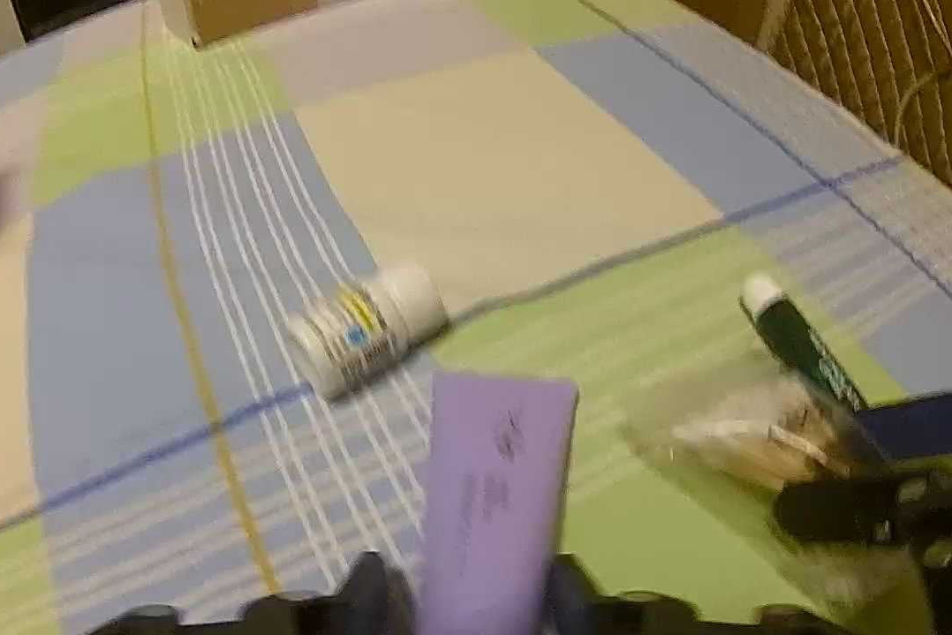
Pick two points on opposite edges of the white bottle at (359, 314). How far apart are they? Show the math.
Actual size ≈ 3.0 cm
Edge pixels: (341, 285), (391, 366)
Size in pixels = √((391 - 341)² + (366 - 285)²) = 95 px
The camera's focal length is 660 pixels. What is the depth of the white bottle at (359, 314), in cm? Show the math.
Distance from the camera = focal length × actual size / size in pixels = 660 × 3.0 / 95 = 20.8 cm
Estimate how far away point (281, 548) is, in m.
0.18
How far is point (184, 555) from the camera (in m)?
0.18
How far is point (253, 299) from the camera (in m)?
0.23
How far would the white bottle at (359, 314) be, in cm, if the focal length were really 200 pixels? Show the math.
Distance from the camera = focal length × actual size / size in pixels = 200 × 3.0 / 95 = 6.3 cm
